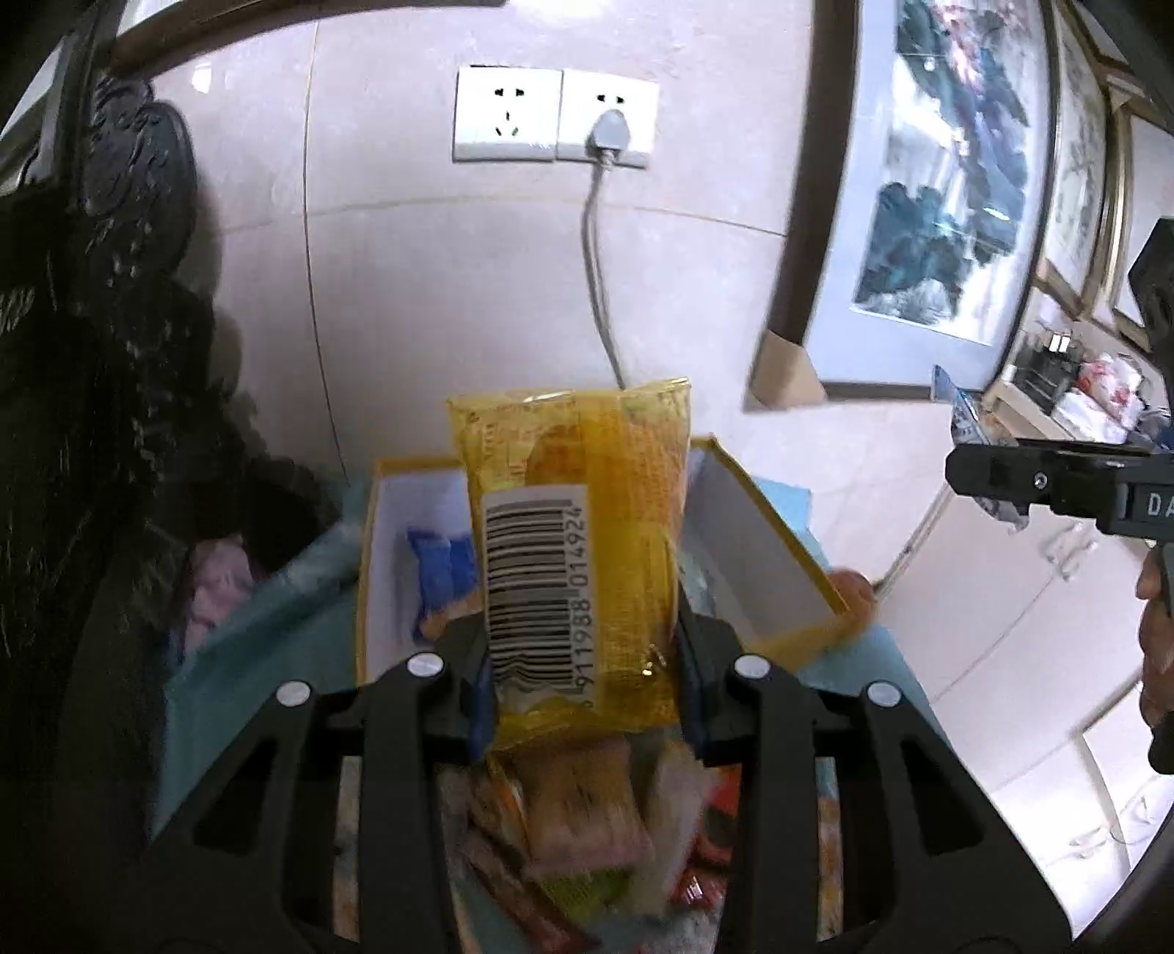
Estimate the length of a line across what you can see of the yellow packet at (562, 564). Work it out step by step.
Actual size ≈ 4.4 cm
Edges: (481, 572), (675, 554)
Size in the image = √((675 − 481)² + (572 − 554)²) = 195 px
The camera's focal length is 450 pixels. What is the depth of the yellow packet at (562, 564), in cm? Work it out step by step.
Distance = focal length × actual size / size in the image = 450 × 4.4 / 195 = 10.2 cm
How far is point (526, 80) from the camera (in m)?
0.261
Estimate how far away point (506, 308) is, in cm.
39.0
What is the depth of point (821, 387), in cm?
48.2
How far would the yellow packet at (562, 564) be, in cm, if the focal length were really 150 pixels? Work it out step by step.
Distance = focal length × actual size / size in the image = 150 × 4.4 / 195 = 3.4 cm
